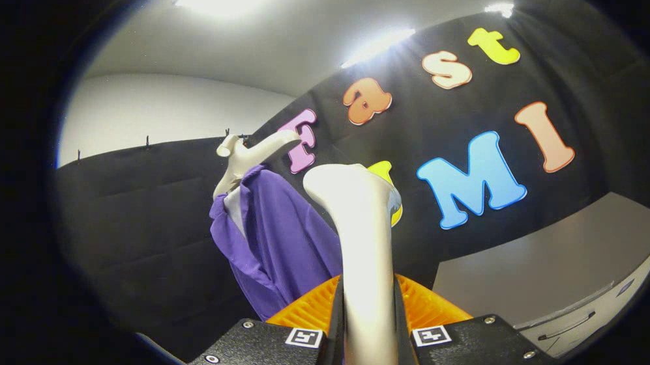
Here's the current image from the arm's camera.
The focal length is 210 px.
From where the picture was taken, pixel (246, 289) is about 46.7 cm away.
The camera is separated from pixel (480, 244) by 60.2 cm.
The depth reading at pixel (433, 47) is 68.1 cm.
